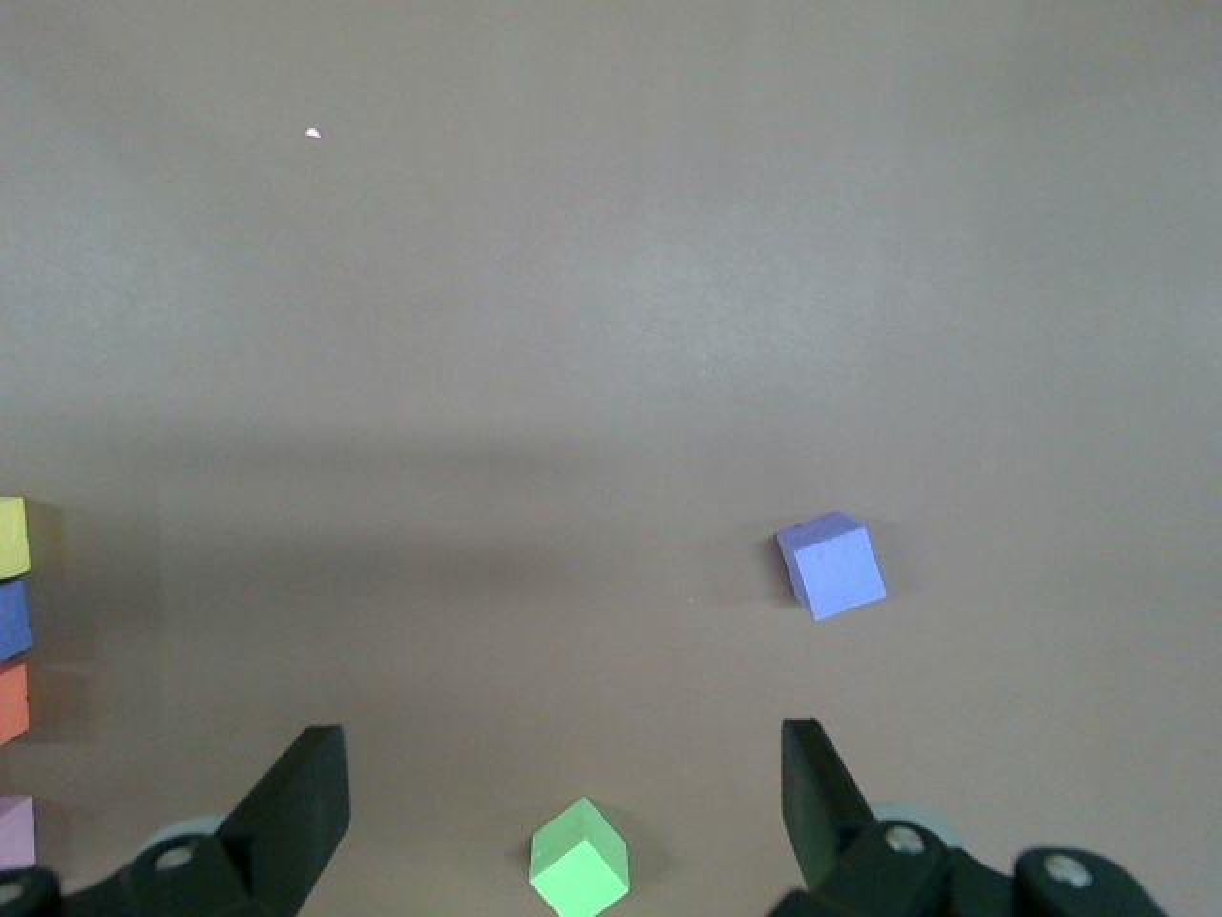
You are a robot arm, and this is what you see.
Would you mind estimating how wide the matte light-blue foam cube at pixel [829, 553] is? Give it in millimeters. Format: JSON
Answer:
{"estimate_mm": 64}
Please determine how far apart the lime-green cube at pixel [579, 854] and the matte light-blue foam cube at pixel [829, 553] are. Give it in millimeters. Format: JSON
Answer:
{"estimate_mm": 316}
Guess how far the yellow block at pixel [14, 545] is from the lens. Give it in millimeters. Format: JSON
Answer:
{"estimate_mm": 596}
